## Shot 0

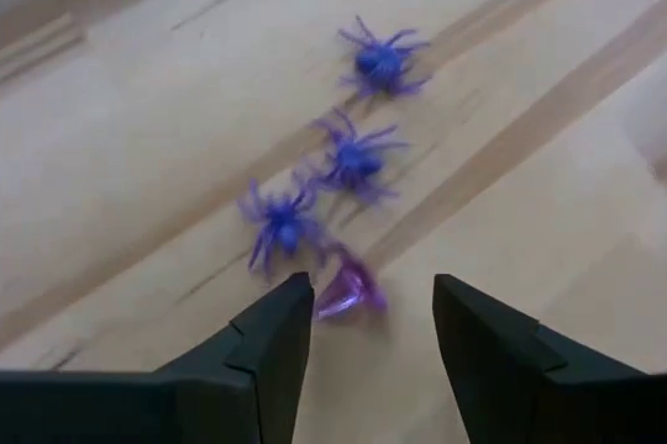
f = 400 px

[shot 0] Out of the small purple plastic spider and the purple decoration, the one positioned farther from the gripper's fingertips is the small purple plastic spider.
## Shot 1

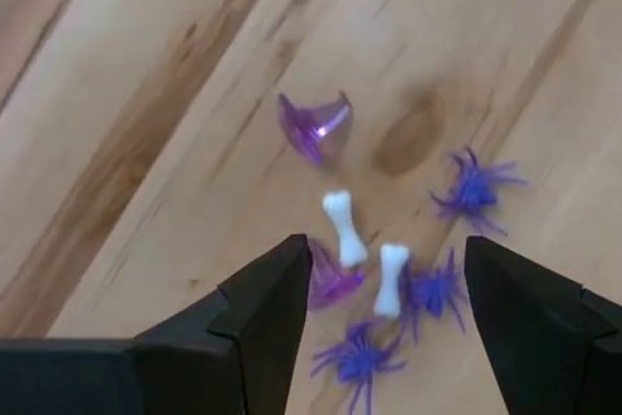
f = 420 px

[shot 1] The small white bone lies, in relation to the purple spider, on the left side of it in the image.
